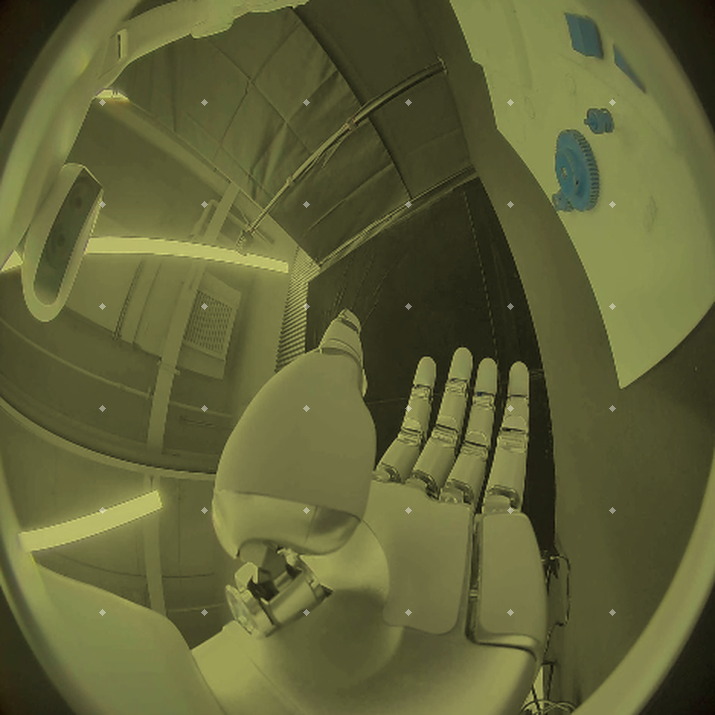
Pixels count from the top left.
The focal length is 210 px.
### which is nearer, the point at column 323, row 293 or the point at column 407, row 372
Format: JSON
{"value": "point at column 407, row 372"}

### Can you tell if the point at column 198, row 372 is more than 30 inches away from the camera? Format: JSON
{"value": true}

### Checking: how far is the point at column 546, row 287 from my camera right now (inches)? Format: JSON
{"value_in": 9.6}

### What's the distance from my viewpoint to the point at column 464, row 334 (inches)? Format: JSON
{"value_in": 26.4}

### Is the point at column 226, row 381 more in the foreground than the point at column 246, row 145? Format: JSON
{"value": false}

